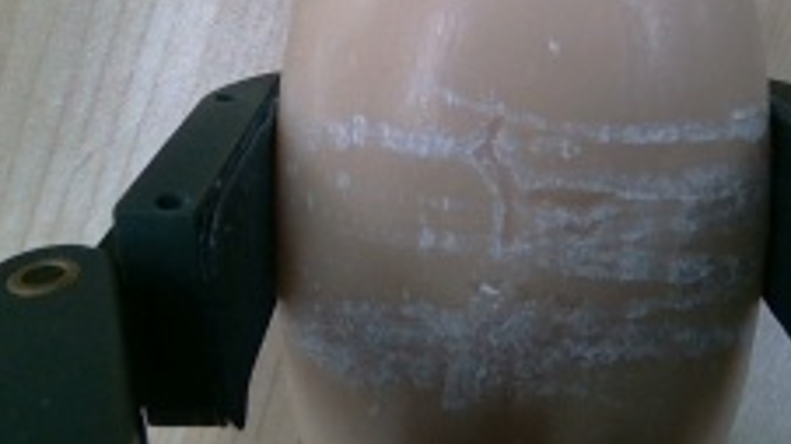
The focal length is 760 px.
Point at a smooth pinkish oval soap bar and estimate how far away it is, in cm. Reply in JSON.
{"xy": [523, 110], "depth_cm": 7.1}
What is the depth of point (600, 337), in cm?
7.4
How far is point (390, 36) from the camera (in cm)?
7.3
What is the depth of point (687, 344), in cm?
7.6
